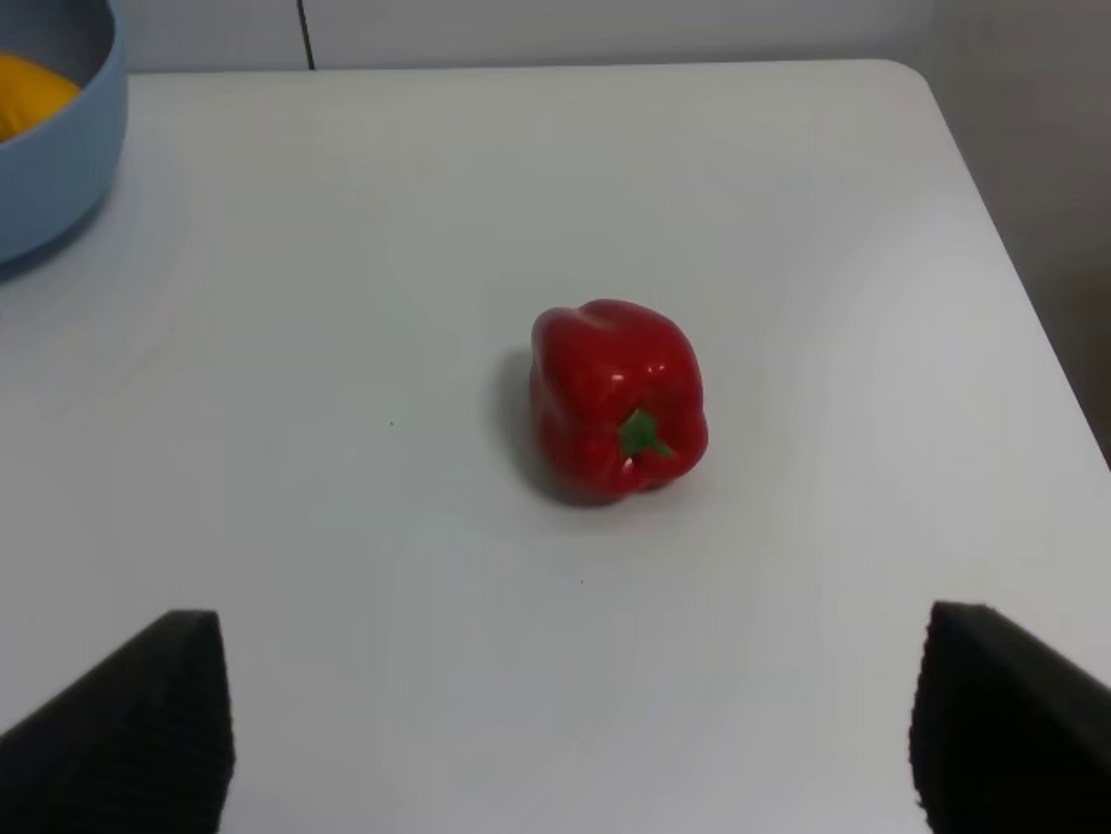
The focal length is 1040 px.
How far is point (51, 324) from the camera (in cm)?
53.6
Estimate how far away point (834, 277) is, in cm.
55.8
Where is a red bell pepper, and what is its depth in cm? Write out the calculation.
Location: (618, 421)
Edges: (605, 301), (628, 493)
Size in pixels = sqrt((628 - 605)^2 + (493 - 301)^2) = 193 px
Actual size: about 8.8 cm
Depth = focal length * actual size / size in pixels = 1040 * 8.8 / 193 = 47.4 cm
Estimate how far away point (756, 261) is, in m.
0.566
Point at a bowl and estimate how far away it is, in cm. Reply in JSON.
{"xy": [56, 165], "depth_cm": 48.9}
